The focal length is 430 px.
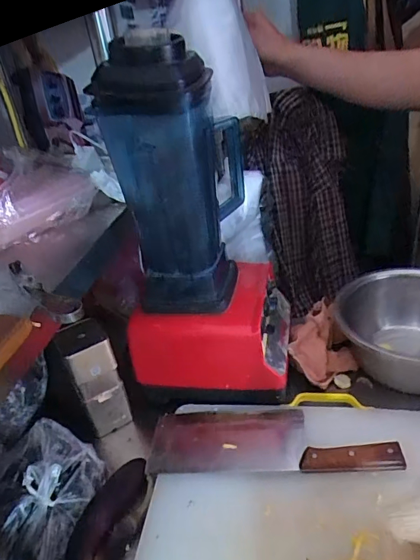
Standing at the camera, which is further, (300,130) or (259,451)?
(300,130)

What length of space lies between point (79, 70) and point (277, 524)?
0.728 m

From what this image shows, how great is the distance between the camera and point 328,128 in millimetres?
1009

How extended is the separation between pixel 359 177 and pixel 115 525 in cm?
97.9

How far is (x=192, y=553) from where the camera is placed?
1.520 feet

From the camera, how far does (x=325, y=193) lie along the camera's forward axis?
3.475ft

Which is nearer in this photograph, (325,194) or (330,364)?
(330,364)

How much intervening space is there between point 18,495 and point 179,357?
0.254 metres

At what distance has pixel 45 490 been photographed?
51.1 cm

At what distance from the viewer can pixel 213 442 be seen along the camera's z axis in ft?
1.888

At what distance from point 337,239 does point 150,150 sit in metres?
0.716

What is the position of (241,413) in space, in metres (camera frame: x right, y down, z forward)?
(0.045, 0.190, 0.612)

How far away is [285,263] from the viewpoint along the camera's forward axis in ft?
3.640

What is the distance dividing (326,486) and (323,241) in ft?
2.279

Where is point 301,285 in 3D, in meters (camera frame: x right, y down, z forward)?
(0.232, 0.014, 1.099)

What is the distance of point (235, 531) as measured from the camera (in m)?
0.477

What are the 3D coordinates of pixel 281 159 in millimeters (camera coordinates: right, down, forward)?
(177, -299, 1070)

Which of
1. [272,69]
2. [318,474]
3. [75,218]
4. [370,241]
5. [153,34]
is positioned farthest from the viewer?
[370,241]

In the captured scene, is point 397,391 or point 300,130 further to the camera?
point 300,130

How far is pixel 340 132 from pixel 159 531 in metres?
0.897

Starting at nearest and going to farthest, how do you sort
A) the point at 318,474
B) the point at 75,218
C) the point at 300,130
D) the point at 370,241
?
the point at 318,474, the point at 75,218, the point at 300,130, the point at 370,241

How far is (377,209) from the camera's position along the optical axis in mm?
1179

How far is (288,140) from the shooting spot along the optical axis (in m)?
1.055
